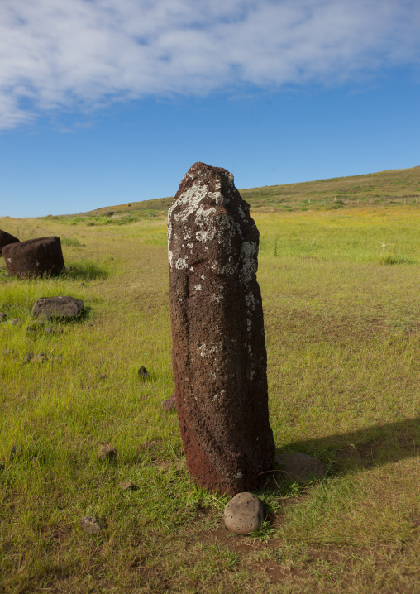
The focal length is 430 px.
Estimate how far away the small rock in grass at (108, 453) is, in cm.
449.6
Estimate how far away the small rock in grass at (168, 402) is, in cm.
563.5
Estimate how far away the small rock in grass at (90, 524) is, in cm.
353.9
